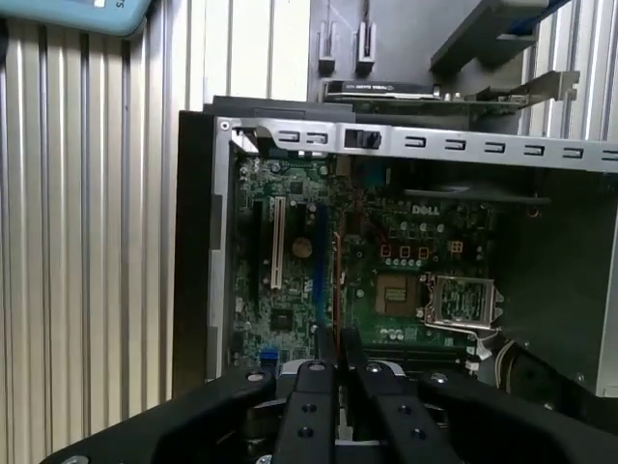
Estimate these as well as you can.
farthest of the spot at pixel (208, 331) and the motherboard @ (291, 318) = motherboard @ (291, 318)
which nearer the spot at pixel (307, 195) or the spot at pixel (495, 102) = spot at pixel (495, 102)
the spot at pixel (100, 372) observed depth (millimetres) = 397
